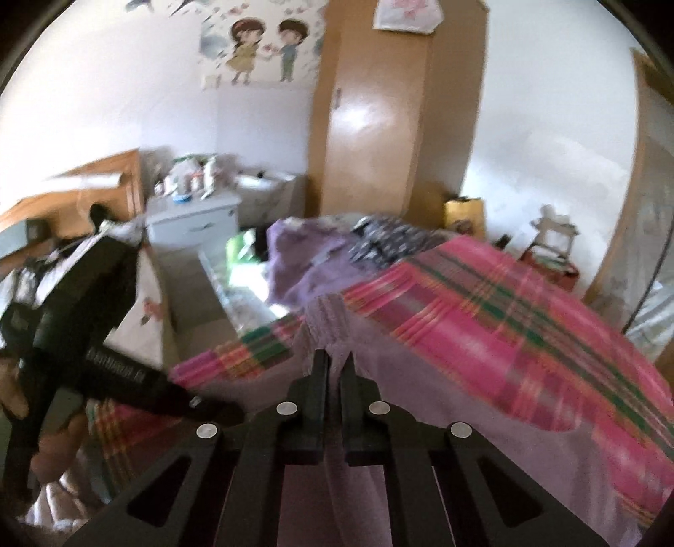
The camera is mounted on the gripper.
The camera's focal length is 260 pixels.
Which of these is closer to the viewer: the spot at (319, 244) or the spot at (427, 382)?
Answer: spot at (427, 382)
From the camera's point of view, which is nearer: the spot at (414, 440) or the spot at (499, 175)?
Answer: spot at (414, 440)
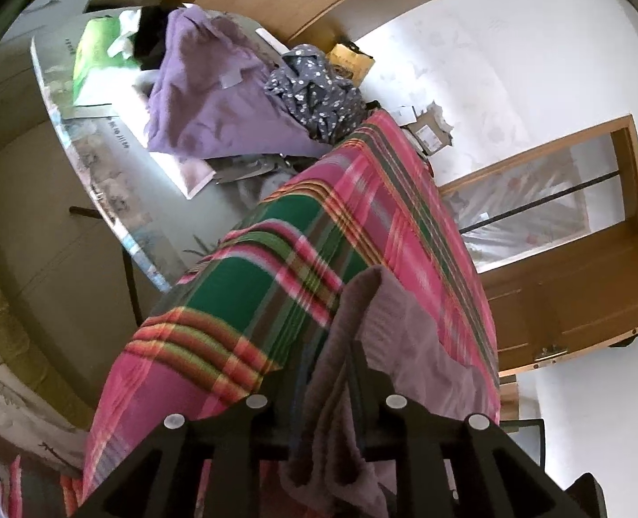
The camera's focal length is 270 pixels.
Which of these is closer to the viewer: the spot at (133, 149) or the spot at (404, 184)?
Answer: spot at (133, 149)
From the camera's point of view, which is nearer: the spot at (462, 285) or the spot at (360, 200)?
Answer: spot at (360, 200)
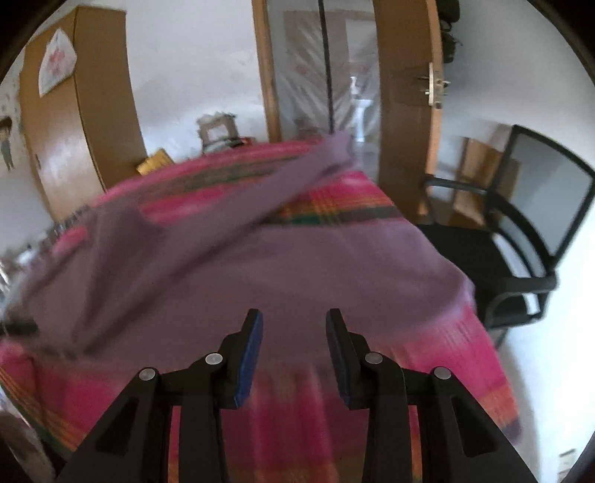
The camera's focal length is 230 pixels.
Which of these is closer to the viewer: the spot at (207, 288) or the spot at (334, 131)?
Answer: spot at (207, 288)
From the camera's point of view, which is nearer: the spot at (103, 252) or the spot at (347, 158)?
Answer: spot at (103, 252)
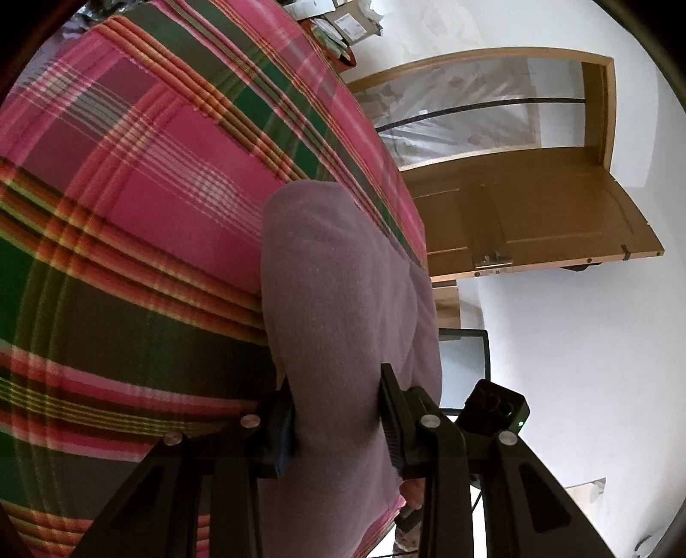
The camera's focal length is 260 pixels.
Which of these is closer to the viewer: the spot at (395, 152) or the spot at (309, 144)?
Answer: spot at (309, 144)
From the camera's point of view, which is nearer: the spot at (476, 467) or the spot at (286, 249)?
Answer: spot at (476, 467)
